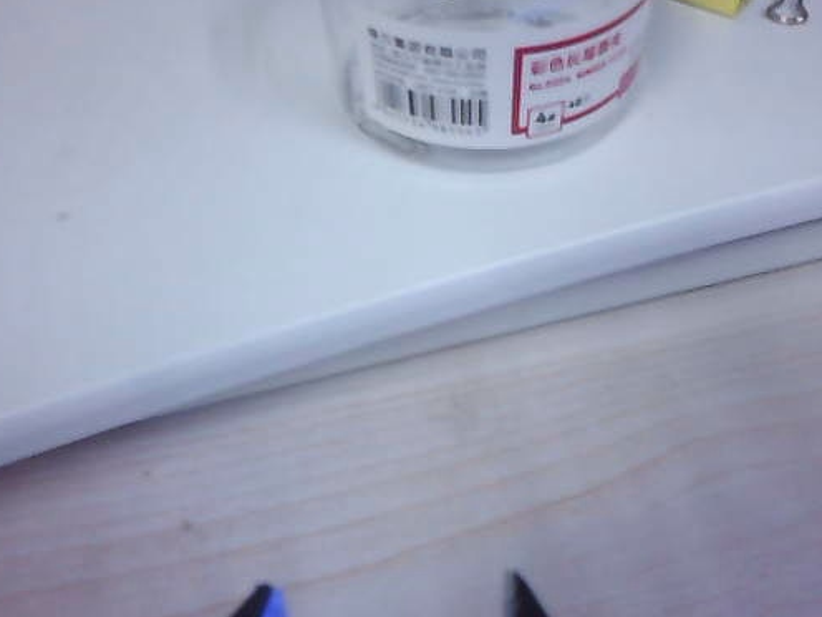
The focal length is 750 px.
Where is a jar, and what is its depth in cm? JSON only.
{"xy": [484, 20], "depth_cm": 18.8}
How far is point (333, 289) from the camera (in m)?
0.20
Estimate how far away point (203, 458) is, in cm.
22.6
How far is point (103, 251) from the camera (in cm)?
20.5
